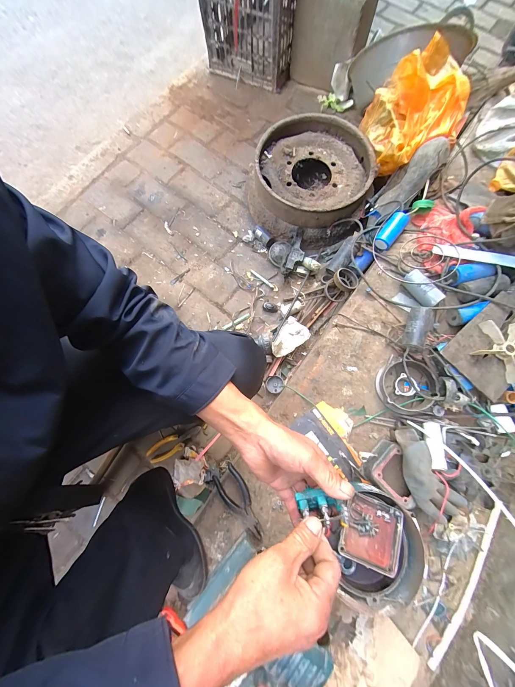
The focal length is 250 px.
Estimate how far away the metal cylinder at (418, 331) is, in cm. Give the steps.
Opposite edges: (424, 307), (411, 350)
Actual size across the view ≈ 11.2 cm
Apparent size = √((424 - 411)² + (350 - 307)²) = 45 px
Depth = focal length × actual size / apparent size = 250 × 11.2 / 45 = 62.2 cm
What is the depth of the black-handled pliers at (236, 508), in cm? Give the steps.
Opposite edges: (213, 472), (261, 549)
Actual size across the view ≈ 20.3 cm
Apparent size = √((261 - 213)² + (549 - 472)²) = 91 px
Depth = focal length × actual size / apparent size = 250 × 20.3 / 91 = 55.8 cm
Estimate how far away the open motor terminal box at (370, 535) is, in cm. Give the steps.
Opposite edges: (376, 498), (366, 568)
Actual size across the view ≈ 13.5 cm
Apparent size = √((376 - 366)² + (568 - 498)²) = 71 px
Depth = focal length × actual size / apparent size = 250 × 13.5 / 71 = 47.5 cm
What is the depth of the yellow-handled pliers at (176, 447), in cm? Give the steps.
Opposite edges: (147, 459), (199, 426)
Actual size across the view ≈ 18.2 cm
Apparent size = √((199 - 147)² + (459 - 426)²) = 62 px
Depth = focal length × actual size / apparent size = 250 × 18.2 / 62 = 73.4 cm
